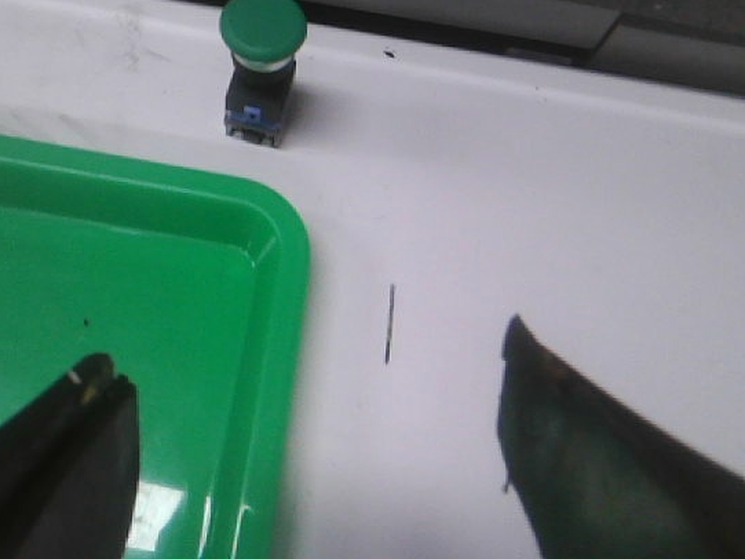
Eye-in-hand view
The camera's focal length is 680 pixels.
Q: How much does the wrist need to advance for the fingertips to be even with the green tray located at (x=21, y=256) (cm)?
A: 18.5
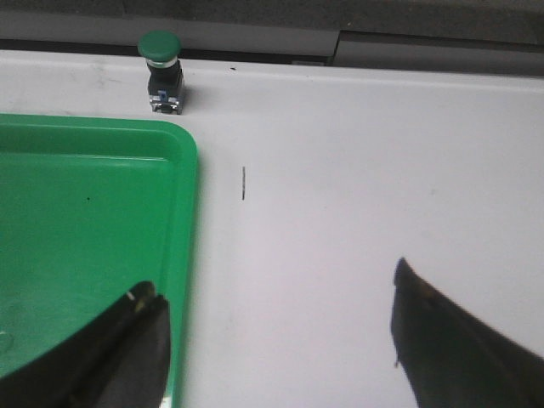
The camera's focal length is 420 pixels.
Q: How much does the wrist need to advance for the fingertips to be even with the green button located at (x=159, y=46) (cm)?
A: 30.2
